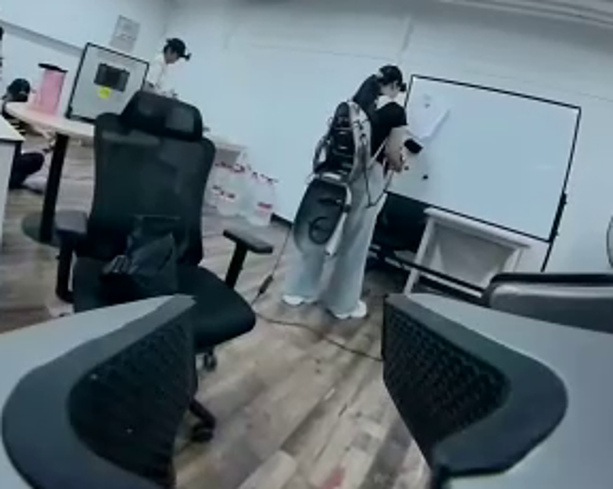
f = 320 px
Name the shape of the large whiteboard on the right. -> Rectangular
For this image, determine the depth of the spot at pixel x=256, y=105. -> About 383 cm
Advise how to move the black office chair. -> Push it gently by the backrest so it rolls on its wheels, keeping clear of the cable on the floor.
Let me know the depth of the bag at x=135, y=264. -> About 78 cm
Work out how far the spot at pixel x=71, y=30 is from the camera's viewpoint. -> About 342 cm
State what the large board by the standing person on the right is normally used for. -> Writing and drawing with markers
